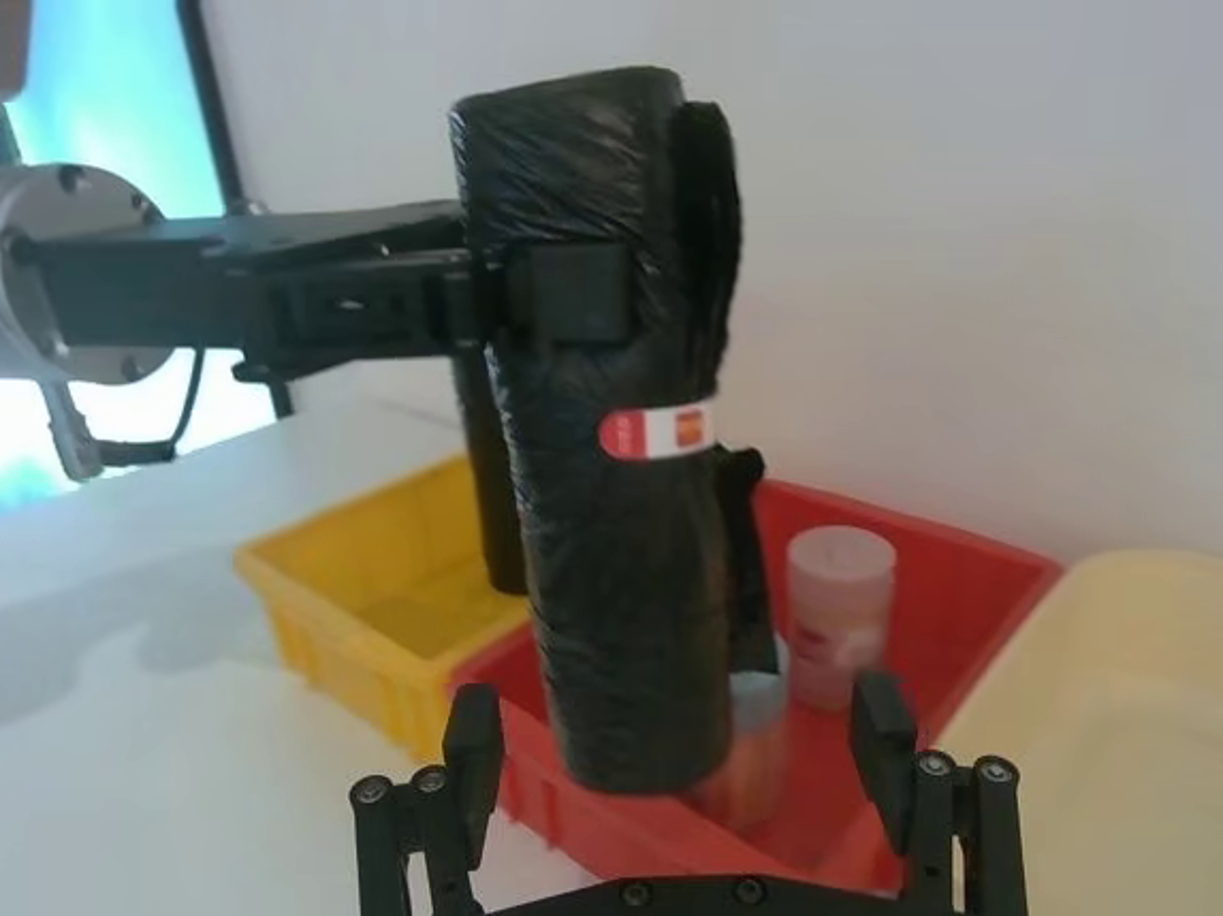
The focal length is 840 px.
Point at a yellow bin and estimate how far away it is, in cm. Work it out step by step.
Location: (376, 596)
Opposite edges: (297, 670), (492, 589)
Apparent size = sqrt((492 - 297)^2 + (670 - 589)^2) = 211 px
Real size: about 12.3 cm
Distance from the camera = focal length * real size / apparent size = 840 * 12.3 / 211 = 49.0 cm
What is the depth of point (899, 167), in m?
0.447
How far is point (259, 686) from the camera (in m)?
0.444
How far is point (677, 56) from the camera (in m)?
0.499
